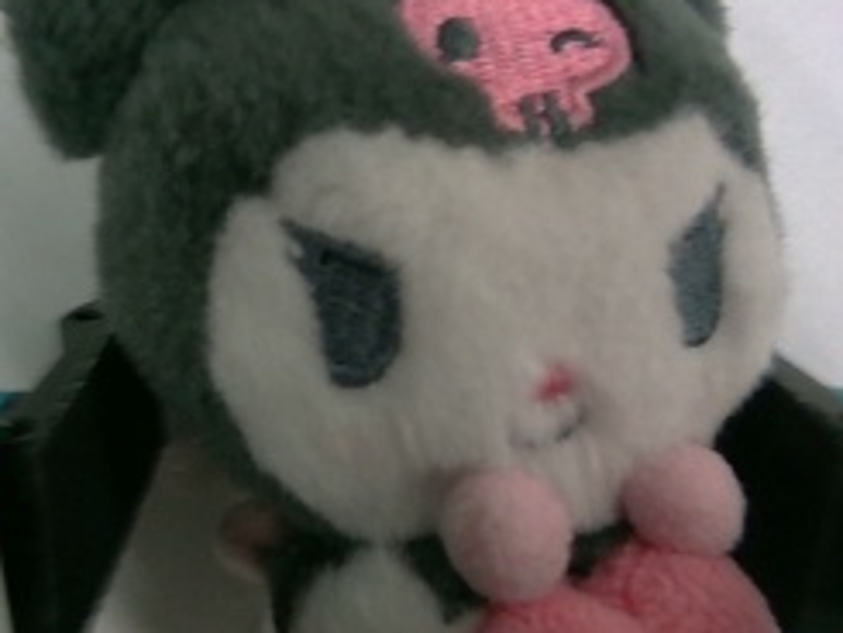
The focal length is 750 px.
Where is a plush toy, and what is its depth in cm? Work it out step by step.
Pixel: (400, 94)
Edges: (108, 314), (779, 302)
Size in pixels = sqrt((779 - 108)^2 + (314 - 302)^2) = 671 px
Physical size ≈ 5.2 cm
Distance from the camera = focal length * physical size / size in pixels = 750 * 5.2 / 671 = 5.8 cm
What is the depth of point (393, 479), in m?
0.058
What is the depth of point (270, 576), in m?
0.064
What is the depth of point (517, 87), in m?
0.056
